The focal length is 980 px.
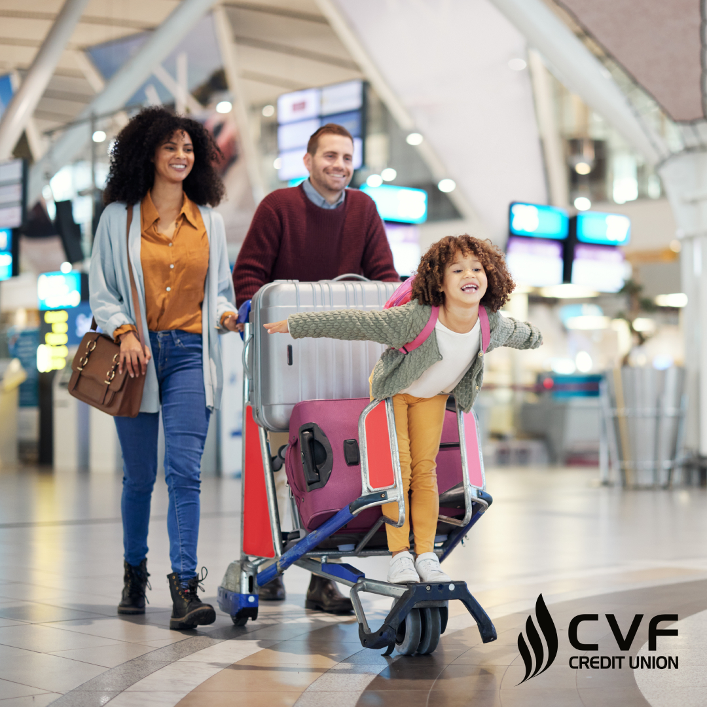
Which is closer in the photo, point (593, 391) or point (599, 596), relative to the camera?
point (599, 596)

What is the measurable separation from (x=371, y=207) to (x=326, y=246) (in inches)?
11.5

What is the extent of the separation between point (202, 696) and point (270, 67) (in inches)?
935

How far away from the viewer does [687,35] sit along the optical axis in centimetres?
882

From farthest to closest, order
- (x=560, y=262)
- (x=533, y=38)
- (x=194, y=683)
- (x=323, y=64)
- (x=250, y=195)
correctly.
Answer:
(x=323, y=64), (x=250, y=195), (x=560, y=262), (x=533, y=38), (x=194, y=683)

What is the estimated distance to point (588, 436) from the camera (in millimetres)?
16859

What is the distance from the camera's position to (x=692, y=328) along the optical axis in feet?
36.5

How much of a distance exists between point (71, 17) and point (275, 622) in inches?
415

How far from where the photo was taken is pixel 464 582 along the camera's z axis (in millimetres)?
2908

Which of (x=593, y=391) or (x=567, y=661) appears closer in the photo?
(x=567, y=661)

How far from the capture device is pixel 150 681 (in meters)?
2.74

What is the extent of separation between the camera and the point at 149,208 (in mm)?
3820

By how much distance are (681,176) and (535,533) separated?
6.08 meters

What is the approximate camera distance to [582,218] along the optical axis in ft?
48.8

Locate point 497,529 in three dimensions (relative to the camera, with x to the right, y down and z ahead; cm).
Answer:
(98, 121, 673)

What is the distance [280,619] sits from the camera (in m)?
3.76

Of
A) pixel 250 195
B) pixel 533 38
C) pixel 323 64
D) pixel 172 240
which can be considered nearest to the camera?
pixel 172 240

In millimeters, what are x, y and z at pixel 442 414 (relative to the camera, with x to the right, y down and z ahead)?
(292, 201, 3238)

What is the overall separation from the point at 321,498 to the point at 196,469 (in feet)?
2.33

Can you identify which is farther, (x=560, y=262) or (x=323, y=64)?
(x=323, y=64)

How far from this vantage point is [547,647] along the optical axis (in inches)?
124

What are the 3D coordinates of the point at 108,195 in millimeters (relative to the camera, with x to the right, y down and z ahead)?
(-956, -618, 3848)

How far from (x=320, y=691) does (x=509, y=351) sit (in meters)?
18.4
